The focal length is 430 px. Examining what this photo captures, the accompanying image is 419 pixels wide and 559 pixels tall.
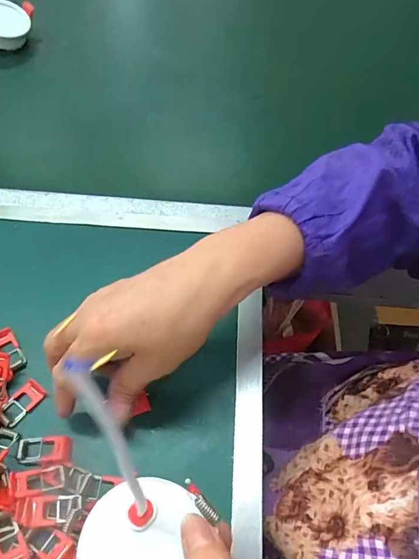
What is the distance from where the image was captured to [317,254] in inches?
10.88

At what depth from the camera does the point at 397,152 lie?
315mm

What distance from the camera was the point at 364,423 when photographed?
0.324m

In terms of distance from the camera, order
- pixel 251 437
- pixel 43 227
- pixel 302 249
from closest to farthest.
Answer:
1. pixel 302 249
2. pixel 251 437
3. pixel 43 227

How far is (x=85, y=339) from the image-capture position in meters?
0.241

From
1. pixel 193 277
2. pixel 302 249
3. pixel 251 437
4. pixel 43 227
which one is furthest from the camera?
pixel 43 227

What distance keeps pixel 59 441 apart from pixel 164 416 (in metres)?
0.077

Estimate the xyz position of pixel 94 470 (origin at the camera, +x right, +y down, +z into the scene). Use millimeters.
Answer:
(-79, 132, 274)

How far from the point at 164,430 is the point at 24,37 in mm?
551

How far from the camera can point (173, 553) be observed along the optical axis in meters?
0.187

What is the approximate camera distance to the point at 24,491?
9.93 inches

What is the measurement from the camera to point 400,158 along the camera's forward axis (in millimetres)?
310

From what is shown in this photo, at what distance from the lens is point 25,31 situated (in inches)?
23.23

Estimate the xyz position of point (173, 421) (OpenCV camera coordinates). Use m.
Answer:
(-0.027, 0.104, 0.299)

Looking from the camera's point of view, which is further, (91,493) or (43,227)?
(43,227)

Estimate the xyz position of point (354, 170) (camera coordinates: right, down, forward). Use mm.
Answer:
(94, -69, 303)

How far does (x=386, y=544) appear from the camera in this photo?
0.831 ft

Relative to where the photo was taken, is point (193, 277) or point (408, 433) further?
point (408, 433)

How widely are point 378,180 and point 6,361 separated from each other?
0.284 m

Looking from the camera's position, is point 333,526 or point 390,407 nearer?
point 333,526

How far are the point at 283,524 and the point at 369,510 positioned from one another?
64 mm

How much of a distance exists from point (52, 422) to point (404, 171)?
0.296 m

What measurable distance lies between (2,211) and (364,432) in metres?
0.373
